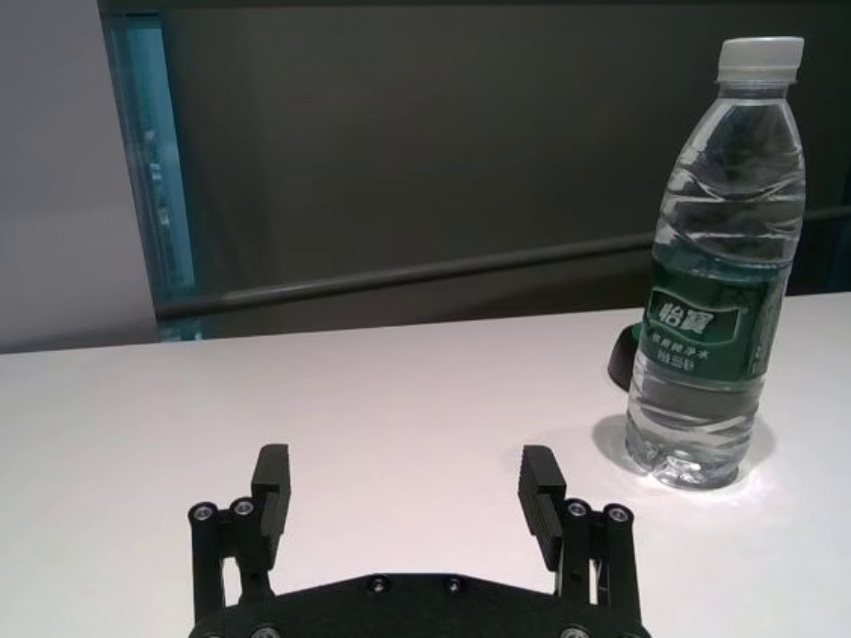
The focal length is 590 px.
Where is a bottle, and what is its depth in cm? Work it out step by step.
Pixel: (720, 265)
Edges: (662, 482), (767, 37)
Size in the image = sqrt((767 - 662)^2 + (482 - 37)^2) = 457 px
True size: about 23.2 cm
Depth = focal length * true size / size in the image = 590 * 23.2 / 457 = 30.0 cm
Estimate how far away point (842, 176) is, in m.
1.21
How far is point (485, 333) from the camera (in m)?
0.52
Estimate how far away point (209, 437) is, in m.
0.39
